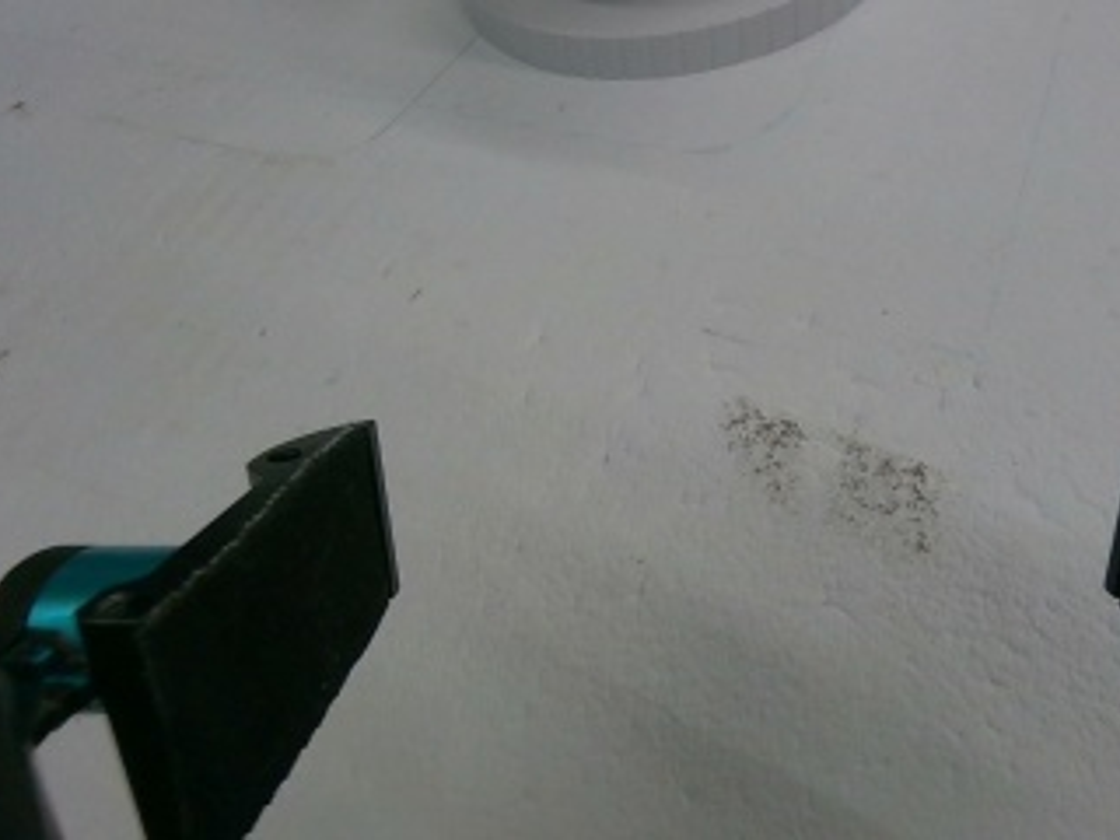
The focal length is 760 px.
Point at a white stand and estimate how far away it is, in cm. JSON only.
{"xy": [603, 40], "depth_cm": 25.2}
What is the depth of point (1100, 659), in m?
0.139
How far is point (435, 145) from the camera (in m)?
0.249
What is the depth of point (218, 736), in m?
0.062
